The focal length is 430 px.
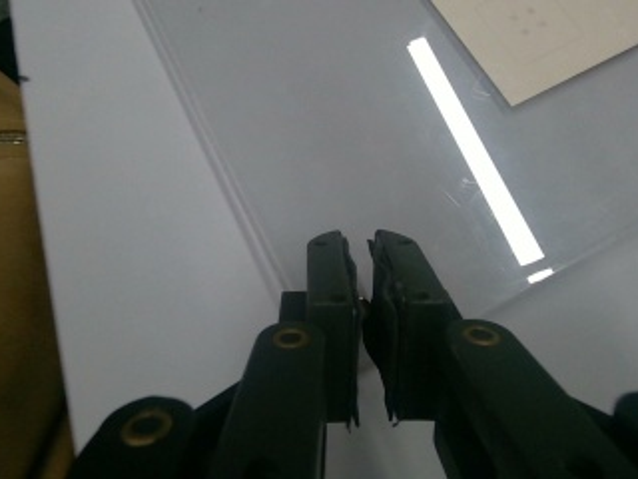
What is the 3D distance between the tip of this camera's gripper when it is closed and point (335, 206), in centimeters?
1.7

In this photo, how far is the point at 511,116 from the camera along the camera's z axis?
5.32 inches

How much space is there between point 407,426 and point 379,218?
2.03 inches

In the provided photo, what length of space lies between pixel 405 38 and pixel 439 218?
71 millimetres

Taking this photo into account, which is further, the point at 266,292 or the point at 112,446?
the point at 266,292

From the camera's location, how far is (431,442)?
0.104 meters

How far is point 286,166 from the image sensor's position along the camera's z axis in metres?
0.124

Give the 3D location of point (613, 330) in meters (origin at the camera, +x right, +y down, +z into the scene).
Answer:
(0.078, 0.024, 0.114)

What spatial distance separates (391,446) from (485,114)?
0.332ft

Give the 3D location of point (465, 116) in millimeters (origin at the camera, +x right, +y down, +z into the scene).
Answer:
(46, -39, 137)

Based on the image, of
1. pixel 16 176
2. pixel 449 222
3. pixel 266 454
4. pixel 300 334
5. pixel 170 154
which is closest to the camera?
pixel 266 454

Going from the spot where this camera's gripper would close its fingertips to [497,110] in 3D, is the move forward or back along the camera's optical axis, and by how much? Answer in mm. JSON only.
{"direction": "forward", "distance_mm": 24}

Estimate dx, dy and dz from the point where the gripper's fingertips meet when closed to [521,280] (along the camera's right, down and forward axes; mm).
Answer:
(44, 4, 1)

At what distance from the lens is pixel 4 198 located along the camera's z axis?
0.593 feet

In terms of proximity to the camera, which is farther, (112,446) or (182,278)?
(182,278)

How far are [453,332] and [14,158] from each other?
203 millimetres

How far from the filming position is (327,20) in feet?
0.492

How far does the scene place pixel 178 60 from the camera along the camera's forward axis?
0.488ft

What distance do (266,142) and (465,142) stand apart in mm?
61

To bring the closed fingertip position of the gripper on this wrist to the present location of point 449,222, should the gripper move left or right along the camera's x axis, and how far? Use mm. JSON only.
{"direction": "right", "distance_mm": 24}

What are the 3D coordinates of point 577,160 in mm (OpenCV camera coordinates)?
(78, -24, 130)

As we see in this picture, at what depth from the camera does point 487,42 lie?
141mm

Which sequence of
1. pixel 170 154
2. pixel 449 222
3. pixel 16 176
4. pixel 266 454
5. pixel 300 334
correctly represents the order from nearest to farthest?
pixel 266 454
pixel 300 334
pixel 449 222
pixel 170 154
pixel 16 176

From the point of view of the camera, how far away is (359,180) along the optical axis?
12.0 centimetres

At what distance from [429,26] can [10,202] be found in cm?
17.9

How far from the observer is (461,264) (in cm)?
10.5

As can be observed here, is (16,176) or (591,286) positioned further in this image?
(16,176)
